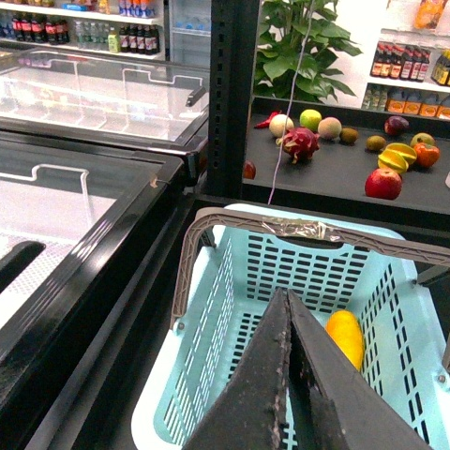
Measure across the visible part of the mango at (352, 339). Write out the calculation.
Actual span ≈ 8.5 cm
Endpoints: (332, 313), (364, 355)
Span in pixels = sqrt((364 - 332)^2 + (355 - 313)^2) = 53 px
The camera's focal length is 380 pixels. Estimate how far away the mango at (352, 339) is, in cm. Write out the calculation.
Distance from the camera = focal length * actual span / span in pixels = 380 * 8.5 / 53 = 60.9 cm
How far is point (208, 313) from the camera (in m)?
0.493
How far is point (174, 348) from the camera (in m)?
0.383
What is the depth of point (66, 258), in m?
0.533
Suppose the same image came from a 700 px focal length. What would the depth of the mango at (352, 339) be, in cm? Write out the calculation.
Distance from the camera = focal length * actual span / span in pixels = 700 * 8.5 / 53 = 112.3 cm
